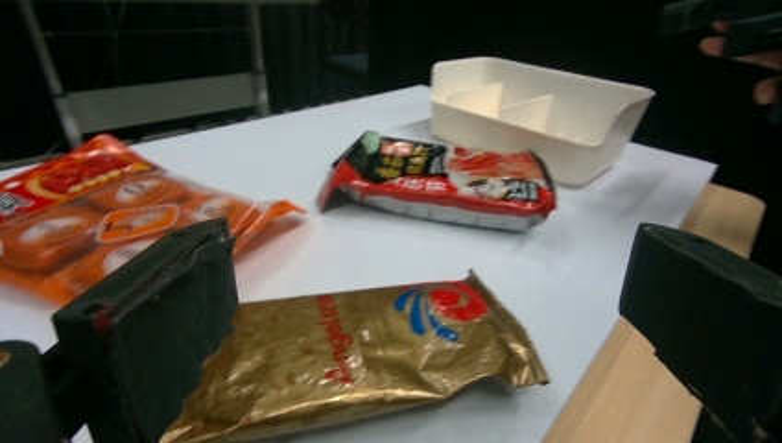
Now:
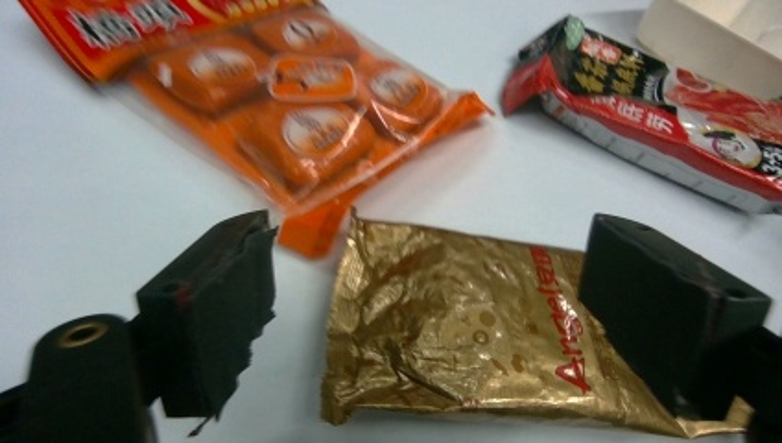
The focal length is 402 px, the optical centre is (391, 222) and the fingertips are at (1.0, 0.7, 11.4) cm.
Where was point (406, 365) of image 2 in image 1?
[201, 411]
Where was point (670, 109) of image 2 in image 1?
[444, 175]
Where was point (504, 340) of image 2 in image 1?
[281, 366]
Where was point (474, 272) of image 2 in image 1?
[264, 324]
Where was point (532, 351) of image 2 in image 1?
[304, 367]
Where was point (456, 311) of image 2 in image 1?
[242, 356]
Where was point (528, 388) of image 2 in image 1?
[298, 395]
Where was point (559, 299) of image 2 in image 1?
[336, 325]
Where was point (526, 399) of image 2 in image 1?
[296, 404]
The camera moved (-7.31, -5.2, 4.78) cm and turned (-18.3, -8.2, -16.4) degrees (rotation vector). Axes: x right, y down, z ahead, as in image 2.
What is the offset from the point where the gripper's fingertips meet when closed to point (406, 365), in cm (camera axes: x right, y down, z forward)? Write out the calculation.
In image 1: (201, 411)
Lens distortion: small
Corrected for the turn = (201, 411) rotated by (18.3, 8.2, 16.4) degrees = (255, 221)
Shift in x = 255 - 406 = -151 px
Pixels from centre = 255 - 391 = -136 px
Depth = (focal length × move right - pixels from centre × move ahead) / shift = (402 × (-7.31) - (-136) × 4.78) / (-151) = (-2938.62 - (-650.08)) / (-151) = -2288.54 / (-151) = 15.2 cm
Right of the camera = (x - centre x) × depth / focal length = (406 - 391) × 15.2 / 402 = 0.6 cm
Down from the camera = (y - centre y) × depth / focal length = (365 - 222) × 15.2 / 402 = 5.4 cm
Offset = (right, down, depth) - fingertips = (0.6, 5.4, 15.2) - (1.0, 0.7, 11.4) = (-0.4, 4.7, 3.8) cm
Would the fingertips close on that exact spot? no
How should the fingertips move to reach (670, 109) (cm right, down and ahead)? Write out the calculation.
In image 1: (444, 175)
Lens distortion: small
Corrected for the turn = (444, 175) rotated by (18.3, 8.2, 16.4) degrees = (544, 61)
Shift in x = 544 - 670 = -126 px
Pixels from centre = 544 - 391 = 153 px
Depth = (focal length × move right - pixels from centre × move ahead) / shift = (402 × (-7.31) - 153 × 4.78) / (-126) = (-2938.62 - 731.34) / (-126) = -3669.96 / (-126) = 29.1 cm
Right of the camera ≈ 20.4 cm
Down from the camera ≈ -8.2 cm
Offset = (right, down, depth) - fingertips = (20.4, -8.2, 29.1) - (1.0, 0.7, 11.4) = (19.4, -8.9, 17.7) cm
Would the fingertips close on that exact spot? no
